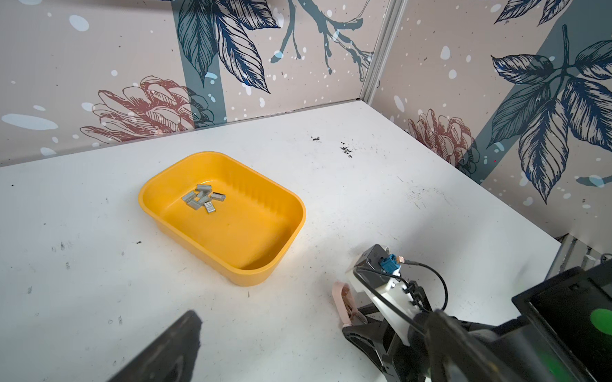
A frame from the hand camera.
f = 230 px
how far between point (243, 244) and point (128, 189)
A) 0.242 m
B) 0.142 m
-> A) 0.242 m
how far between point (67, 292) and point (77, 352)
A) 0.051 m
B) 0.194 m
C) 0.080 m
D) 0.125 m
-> C) 0.080 m
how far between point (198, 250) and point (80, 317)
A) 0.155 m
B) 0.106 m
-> A) 0.155 m
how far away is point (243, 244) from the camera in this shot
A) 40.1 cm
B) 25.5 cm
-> A) 40.1 cm
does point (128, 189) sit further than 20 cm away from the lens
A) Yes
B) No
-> A) Yes
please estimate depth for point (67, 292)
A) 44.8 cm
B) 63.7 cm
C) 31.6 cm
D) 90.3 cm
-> C) 31.6 cm
